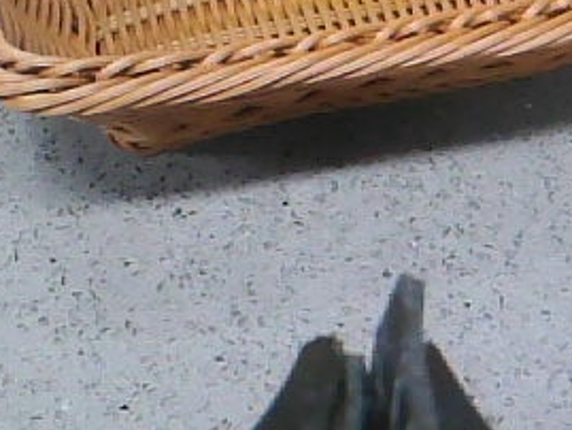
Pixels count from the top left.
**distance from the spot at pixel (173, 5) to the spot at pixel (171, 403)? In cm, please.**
Around 14.2 cm, point to point.

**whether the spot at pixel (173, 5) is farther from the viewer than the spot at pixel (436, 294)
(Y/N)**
Y

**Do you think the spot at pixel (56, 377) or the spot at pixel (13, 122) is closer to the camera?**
The spot at pixel (56, 377), by the look of it.

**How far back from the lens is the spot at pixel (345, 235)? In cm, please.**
The depth is 32.3 cm.

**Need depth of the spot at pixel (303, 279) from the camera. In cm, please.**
That's 31.5 cm.

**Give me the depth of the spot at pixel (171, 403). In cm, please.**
I'd say 29.6 cm.

